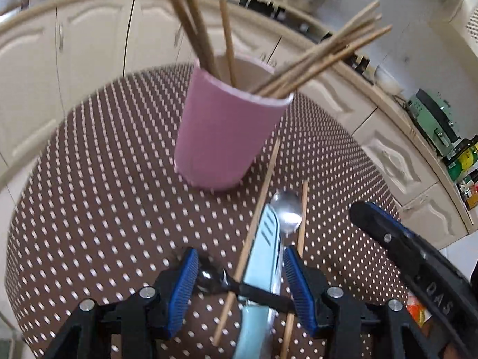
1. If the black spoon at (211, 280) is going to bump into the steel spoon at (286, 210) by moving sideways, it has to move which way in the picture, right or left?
right
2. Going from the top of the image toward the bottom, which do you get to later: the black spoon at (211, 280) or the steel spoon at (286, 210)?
the black spoon
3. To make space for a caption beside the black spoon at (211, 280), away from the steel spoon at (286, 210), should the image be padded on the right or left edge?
left
